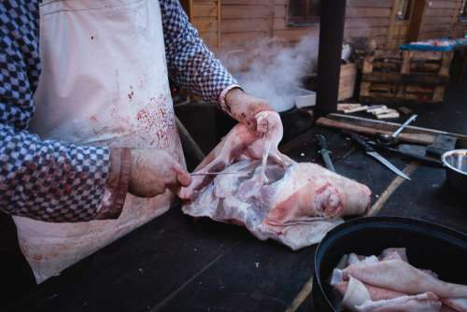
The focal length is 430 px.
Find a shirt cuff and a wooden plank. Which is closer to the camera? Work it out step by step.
Shirt cuff: pixel (116, 185), depth ≈ 77.0 cm
Wooden plank: pixel (375, 131), depth ≈ 141.9 cm
Compare the depths: 77.0 < 141.9
Answer: shirt cuff
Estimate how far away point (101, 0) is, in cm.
82.6
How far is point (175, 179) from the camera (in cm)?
82.6
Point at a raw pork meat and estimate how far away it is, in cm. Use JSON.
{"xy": [271, 189], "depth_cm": 95.3}
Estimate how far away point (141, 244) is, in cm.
94.2
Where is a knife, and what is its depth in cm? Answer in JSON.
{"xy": [376, 155], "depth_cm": 127.0}
